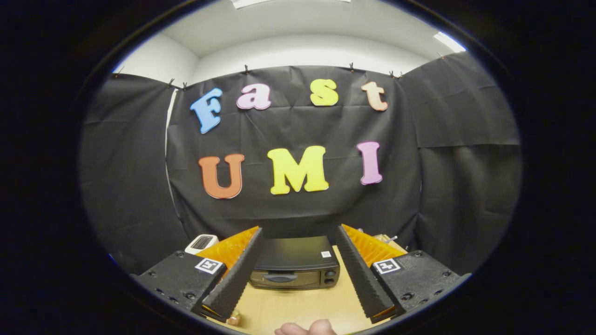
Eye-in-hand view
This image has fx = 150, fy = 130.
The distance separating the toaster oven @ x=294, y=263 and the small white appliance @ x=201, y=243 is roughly 473 millimeters.
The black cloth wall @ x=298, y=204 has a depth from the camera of 891 millimeters.
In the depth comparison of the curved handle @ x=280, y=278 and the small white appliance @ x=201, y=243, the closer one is the curved handle.
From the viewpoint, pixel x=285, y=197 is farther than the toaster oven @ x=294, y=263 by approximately 474 millimeters.
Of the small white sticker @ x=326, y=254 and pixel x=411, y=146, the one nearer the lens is the small white sticker @ x=326, y=254.
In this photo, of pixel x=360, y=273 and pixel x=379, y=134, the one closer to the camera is pixel x=360, y=273.
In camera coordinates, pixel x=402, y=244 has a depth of 922 millimeters.
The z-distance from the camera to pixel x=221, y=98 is 885 millimeters.
